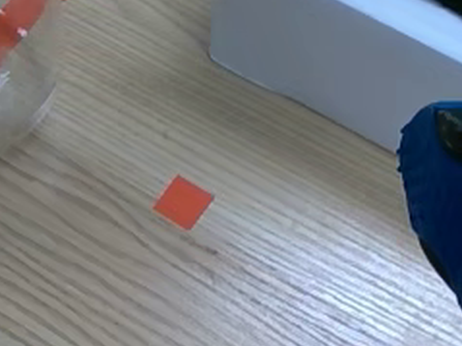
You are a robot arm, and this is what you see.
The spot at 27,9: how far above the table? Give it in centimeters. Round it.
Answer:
Its height is 7 cm.
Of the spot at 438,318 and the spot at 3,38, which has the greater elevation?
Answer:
The spot at 3,38 is higher.
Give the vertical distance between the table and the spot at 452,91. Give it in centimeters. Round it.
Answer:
It's 6 cm up.
